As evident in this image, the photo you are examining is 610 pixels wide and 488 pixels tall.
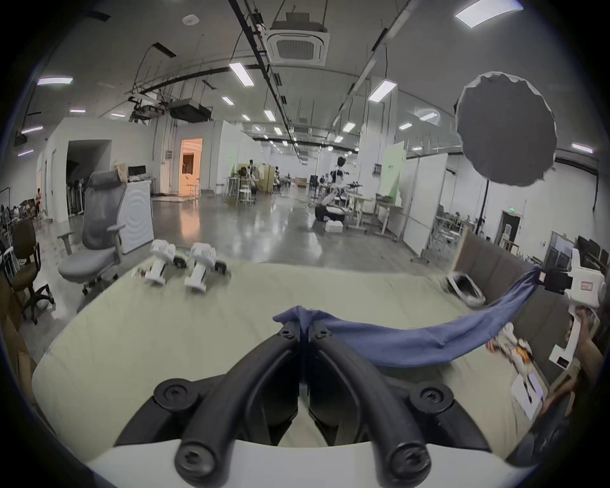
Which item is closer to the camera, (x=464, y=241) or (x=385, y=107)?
(x=464, y=241)

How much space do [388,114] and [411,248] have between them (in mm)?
4868

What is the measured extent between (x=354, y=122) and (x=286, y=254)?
20.974 ft

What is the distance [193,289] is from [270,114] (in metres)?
7.38

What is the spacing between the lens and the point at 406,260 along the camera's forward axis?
2.52 metres

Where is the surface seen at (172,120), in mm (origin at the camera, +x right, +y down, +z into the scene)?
(-5029, -4705, 4493)

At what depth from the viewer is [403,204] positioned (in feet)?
11.24

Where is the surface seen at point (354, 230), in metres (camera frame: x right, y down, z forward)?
(1.092, -0.316, 3.866)

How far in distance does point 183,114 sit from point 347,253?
6.89 meters

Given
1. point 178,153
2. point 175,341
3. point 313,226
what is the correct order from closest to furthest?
point 175,341 < point 313,226 < point 178,153

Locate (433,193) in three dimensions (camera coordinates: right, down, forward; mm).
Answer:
(2024, -820, 2313)

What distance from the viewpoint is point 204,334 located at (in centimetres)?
44.7

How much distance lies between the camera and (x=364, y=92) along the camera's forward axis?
4.63m

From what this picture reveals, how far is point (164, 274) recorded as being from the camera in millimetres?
676

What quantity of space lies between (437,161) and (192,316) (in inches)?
131.98

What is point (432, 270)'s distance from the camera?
2.25 metres

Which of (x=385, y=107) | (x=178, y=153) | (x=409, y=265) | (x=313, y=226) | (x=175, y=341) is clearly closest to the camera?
(x=175, y=341)

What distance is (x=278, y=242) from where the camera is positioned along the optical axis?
2.67 meters

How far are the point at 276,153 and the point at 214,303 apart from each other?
7197mm

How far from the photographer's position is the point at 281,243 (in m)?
2.63

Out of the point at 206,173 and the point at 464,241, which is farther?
the point at 206,173

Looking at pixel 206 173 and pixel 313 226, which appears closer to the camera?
pixel 313 226

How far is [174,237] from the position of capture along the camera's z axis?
2306 mm
